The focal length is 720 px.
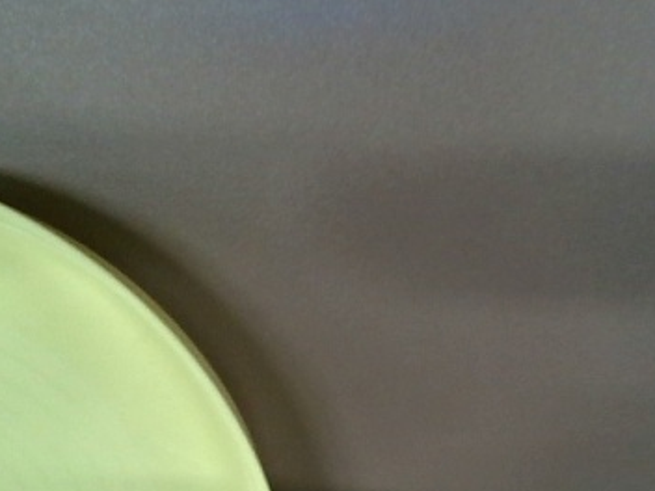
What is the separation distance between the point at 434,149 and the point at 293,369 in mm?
56

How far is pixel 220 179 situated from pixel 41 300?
4.7cm

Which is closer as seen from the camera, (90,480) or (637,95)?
(637,95)

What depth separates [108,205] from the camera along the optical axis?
0.158 meters

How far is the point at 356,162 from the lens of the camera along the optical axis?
5.82 inches

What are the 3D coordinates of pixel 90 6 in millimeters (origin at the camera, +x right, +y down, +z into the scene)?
(-46, -46, 150)

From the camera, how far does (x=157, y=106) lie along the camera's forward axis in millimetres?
152

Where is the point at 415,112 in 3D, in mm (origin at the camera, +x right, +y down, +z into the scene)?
(18, -26, 144)

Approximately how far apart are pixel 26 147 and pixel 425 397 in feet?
0.325

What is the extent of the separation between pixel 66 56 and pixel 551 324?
4.44 inches

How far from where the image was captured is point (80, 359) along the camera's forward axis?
0.527 ft

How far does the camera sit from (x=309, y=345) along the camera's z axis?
0.157m

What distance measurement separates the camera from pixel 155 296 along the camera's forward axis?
0.533 feet

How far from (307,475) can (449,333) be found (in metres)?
0.048

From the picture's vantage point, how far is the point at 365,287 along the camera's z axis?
0.500ft

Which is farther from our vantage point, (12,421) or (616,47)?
(12,421)

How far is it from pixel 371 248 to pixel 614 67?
5.9cm

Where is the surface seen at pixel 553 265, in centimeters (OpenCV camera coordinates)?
(4.7, 0.4, 14.6)

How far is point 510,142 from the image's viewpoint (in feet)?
0.467

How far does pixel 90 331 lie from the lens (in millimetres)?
158

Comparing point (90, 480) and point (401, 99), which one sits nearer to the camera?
point (401, 99)
